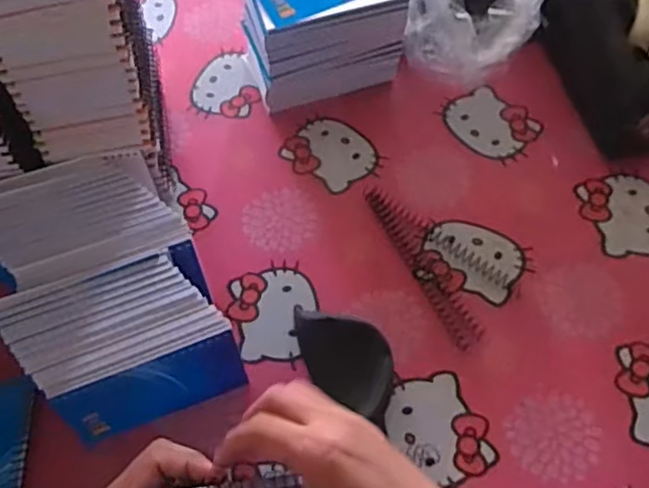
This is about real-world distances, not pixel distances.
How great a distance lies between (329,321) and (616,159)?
31.1 cm

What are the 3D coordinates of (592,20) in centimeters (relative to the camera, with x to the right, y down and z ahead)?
(24.1, -20.3, 58.1)

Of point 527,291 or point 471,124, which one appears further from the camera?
point 471,124

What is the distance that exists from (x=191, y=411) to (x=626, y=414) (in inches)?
12.91

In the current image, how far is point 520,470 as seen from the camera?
0.482m

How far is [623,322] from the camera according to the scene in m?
0.528

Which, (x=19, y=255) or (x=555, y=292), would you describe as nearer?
(x=19, y=255)

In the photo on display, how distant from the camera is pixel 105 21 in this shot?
38.8cm

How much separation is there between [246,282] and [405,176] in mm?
175

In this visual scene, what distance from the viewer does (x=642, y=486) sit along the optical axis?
48.0 cm

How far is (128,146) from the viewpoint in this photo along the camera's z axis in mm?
500

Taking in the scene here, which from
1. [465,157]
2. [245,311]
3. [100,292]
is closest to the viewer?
[100,292]

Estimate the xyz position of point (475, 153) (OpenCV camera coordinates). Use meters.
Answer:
(0.140, -0.085, 0.597)

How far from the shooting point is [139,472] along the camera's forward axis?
360 millimetres

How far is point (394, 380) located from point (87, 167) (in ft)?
0.977

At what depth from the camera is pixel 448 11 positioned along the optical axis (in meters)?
0.576

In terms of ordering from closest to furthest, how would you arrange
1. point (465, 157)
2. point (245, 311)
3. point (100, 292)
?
1. point (100, 292)
2. point (245, 311)
3. point (465, 157)

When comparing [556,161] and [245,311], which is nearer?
[245,311]

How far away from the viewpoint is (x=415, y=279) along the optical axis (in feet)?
1.776

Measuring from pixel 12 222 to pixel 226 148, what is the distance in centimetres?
21.0

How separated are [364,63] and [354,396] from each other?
0.989 feet

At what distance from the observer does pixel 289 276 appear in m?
0.541

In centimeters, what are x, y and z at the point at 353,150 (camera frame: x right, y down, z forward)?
(2.6, -8.9, 59.6)
